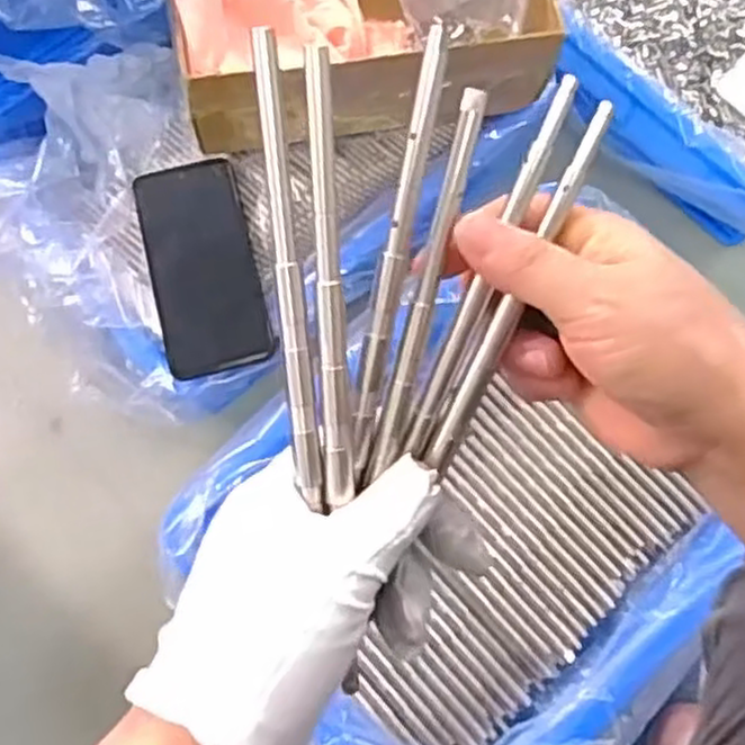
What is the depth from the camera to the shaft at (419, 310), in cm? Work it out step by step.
Edge pixels: (480, 91), (377, 477)
Actual size parallel to the image plane ~ 13.3 cm
Apparent size = sqrt((480 - 377)**2 + (477 - 91)**2) = 400 px
Focal length ~ 850 px
Depth = focal length * actual size / apparent size = 850 * 13.3 / 400 = 28.3 cm
